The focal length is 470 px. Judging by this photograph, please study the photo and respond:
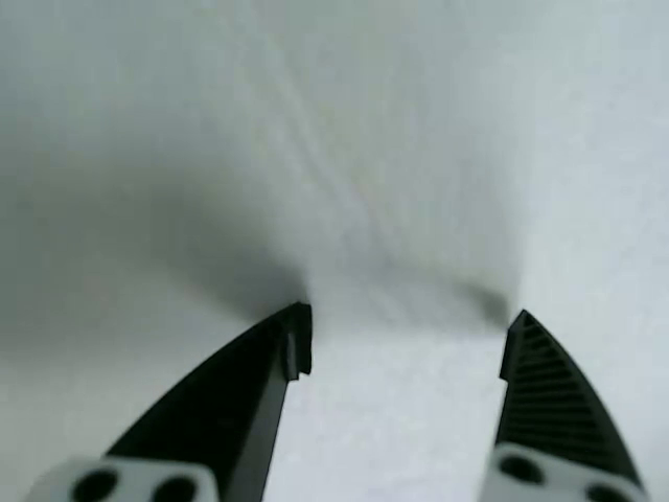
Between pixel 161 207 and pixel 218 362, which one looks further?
pixel 161 207

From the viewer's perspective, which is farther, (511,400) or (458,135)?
(458,135)

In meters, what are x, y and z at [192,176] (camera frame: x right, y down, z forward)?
(-0.036, -0.019, 0.129)

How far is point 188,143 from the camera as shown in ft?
0.412

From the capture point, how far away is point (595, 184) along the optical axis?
0.446ft

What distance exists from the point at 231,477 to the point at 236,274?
6.9 cm

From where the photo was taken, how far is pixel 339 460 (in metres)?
0.167

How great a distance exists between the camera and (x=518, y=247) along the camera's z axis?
142 millimetres

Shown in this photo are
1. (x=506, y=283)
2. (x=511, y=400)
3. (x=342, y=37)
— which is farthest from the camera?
(x=506, y=283)

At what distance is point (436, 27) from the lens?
119 mm

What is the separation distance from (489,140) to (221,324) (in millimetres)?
94

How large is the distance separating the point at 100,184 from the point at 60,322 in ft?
0.150

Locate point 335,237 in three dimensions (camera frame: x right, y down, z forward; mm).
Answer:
(3, -2, 137)

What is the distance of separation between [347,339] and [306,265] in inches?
1.13

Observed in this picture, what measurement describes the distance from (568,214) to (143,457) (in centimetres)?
12.5

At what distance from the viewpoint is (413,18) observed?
0.118m

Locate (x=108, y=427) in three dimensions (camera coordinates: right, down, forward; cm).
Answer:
(-7.1, 5.9, 15.6)

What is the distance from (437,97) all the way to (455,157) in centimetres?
1.7

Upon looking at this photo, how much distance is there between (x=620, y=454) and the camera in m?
0.080

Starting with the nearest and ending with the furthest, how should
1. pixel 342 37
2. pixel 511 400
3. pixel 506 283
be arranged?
pixel 511 400
pixel 342 37
pixel 506 283

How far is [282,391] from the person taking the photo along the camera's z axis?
0.119 meters

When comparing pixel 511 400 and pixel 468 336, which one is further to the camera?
pixel 468 336

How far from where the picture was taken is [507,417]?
0.293 feet
